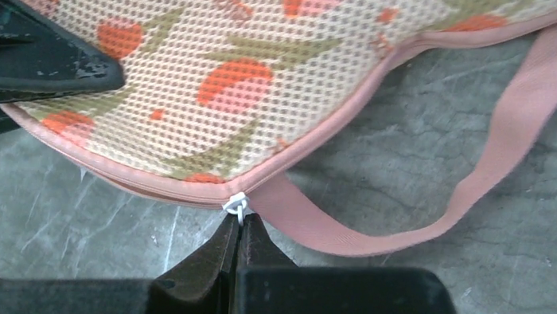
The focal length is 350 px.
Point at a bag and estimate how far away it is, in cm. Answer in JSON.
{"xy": [258, 64], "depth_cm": 13.3}
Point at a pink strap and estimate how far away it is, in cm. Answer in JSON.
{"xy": [555, 66], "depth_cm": 13.4}
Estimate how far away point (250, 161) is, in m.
0.132
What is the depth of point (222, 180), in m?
0.133
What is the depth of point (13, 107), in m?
0.141
